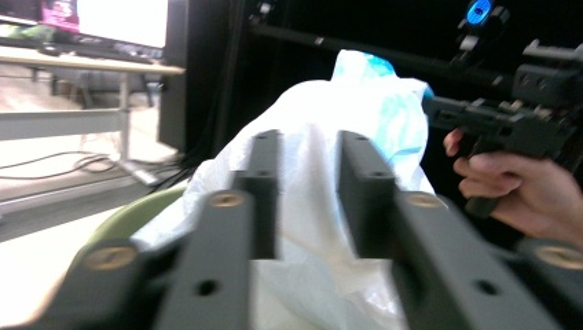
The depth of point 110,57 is 1.53 m.
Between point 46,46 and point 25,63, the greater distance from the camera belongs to point 46,46.
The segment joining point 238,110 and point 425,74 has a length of 0.99 m.
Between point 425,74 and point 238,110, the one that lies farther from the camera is point 238,110.
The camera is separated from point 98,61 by 1.42 m.
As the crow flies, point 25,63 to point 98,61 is 0.31 m.
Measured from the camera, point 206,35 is 1.62 m away.
